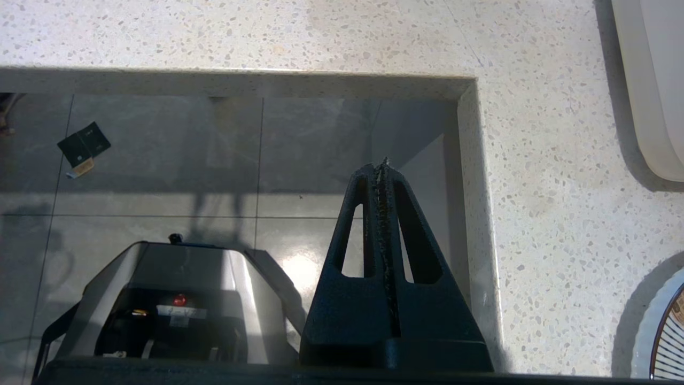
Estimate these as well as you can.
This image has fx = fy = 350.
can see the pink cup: no
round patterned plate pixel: x=665, y=331
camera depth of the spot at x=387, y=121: 724 mm
